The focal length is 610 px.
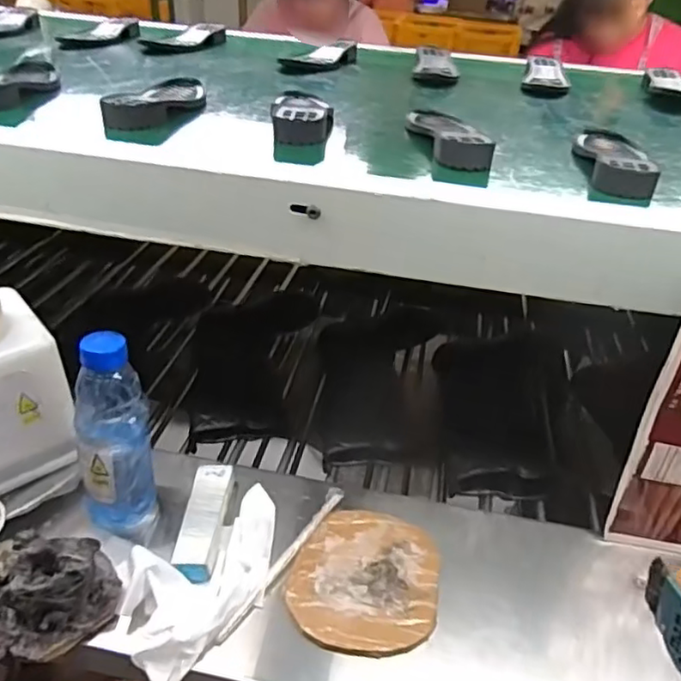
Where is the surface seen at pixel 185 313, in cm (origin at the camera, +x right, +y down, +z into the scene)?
(-22.1, -3.8, 87.1)

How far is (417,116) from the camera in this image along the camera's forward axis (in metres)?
0.746

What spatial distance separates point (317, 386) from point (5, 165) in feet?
1.625

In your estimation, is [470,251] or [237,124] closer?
[470,251]

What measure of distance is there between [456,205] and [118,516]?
458mm

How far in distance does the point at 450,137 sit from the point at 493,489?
1.329ft

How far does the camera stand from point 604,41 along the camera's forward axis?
1.444 m

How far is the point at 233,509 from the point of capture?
0.671 metres

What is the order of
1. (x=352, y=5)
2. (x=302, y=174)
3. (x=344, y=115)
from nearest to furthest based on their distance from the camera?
1. (x=302, y=174)
2. (x=344, y=115)
3. (x=352, y=5)

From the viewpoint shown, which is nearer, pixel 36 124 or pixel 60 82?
pixel 36 124

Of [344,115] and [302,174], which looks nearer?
[302,174]

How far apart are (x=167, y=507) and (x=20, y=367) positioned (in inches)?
9.13

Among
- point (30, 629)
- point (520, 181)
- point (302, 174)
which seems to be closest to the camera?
point (30, 629)

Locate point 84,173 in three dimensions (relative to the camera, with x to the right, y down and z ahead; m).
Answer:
(-0.258, -0.169, 0.619)

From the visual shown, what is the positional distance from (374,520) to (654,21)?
4.840ft

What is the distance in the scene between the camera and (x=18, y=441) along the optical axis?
628mm

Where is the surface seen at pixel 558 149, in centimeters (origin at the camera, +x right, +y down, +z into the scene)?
(25.1, -21.9, 69.9)

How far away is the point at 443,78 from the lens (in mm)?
1005

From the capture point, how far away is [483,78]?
3.309ft

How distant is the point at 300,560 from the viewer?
60.4cm

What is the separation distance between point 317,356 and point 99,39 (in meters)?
0.673

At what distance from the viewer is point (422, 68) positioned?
1025 millimetres

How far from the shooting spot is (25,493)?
25.56 inches
